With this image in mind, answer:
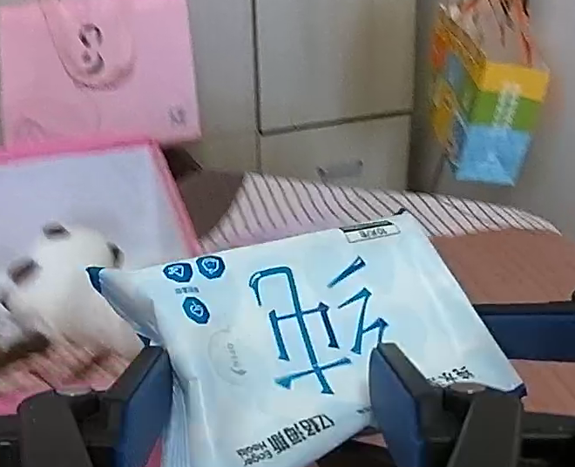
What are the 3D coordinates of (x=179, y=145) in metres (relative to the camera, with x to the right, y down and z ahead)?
(-0.175, -0.142, 1.042)

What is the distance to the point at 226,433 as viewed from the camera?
0.475ft

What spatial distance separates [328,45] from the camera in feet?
4.044

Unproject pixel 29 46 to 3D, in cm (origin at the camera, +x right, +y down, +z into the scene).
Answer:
(-41.2, -29.7, 95.1)

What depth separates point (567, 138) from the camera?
904mm

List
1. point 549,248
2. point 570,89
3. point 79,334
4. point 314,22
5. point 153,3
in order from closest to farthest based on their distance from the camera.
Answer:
point 79,334
point 549,248
point 570,89
point 153,3
point 314,22

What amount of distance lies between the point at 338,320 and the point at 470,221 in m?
0.462

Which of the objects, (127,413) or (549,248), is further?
(549,248)

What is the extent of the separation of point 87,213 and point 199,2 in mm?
730

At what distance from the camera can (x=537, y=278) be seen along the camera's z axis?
514 mm

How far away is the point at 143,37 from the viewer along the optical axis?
39.19 inches

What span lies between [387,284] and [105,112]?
883 millimetres

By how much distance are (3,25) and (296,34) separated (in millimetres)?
542

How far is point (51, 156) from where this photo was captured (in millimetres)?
464

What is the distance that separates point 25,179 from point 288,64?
2.726 feet

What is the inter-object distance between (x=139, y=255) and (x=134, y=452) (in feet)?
1.391

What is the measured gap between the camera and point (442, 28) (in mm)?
1047

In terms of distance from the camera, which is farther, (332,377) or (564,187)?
(564,187)

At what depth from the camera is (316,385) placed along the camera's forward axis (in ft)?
0.521

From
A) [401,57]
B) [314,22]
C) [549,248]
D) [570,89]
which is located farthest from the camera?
[401,57]

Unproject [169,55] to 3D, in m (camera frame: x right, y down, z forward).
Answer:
(-0.189, -0.286, 1.006)

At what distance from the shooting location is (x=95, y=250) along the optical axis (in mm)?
419

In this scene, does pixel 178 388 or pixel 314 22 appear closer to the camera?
pixel 178 388
